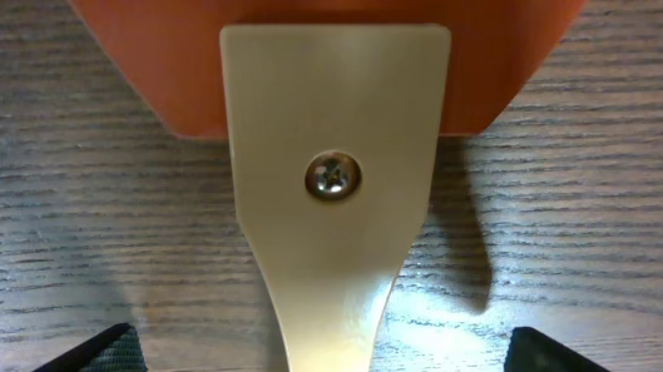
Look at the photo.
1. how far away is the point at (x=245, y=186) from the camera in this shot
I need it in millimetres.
68
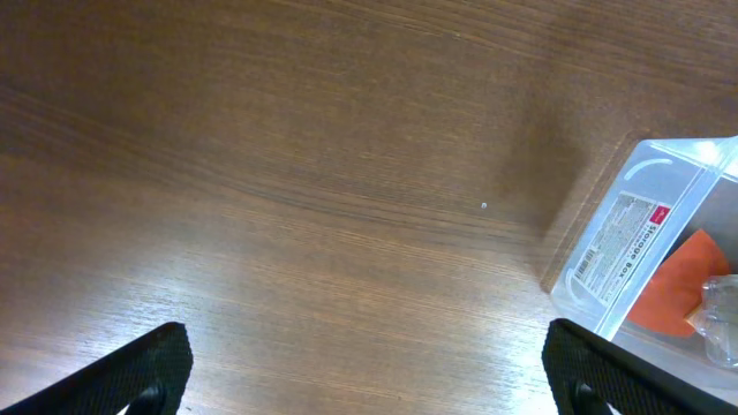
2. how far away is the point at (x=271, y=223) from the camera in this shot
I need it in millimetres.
339
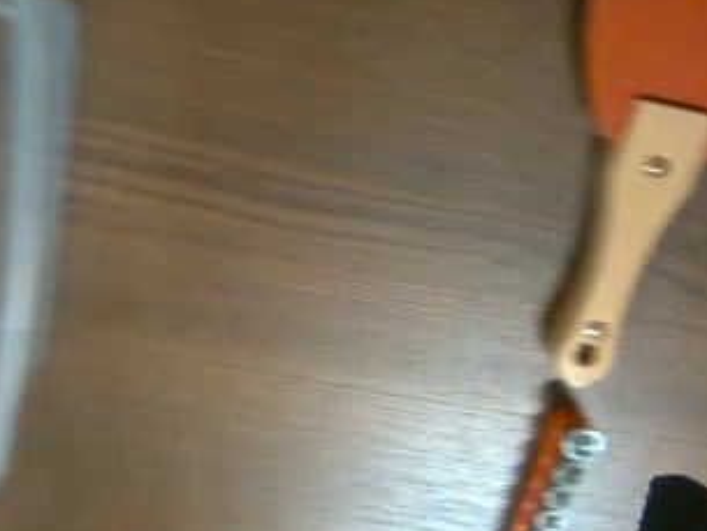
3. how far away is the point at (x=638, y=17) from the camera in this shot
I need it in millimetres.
304
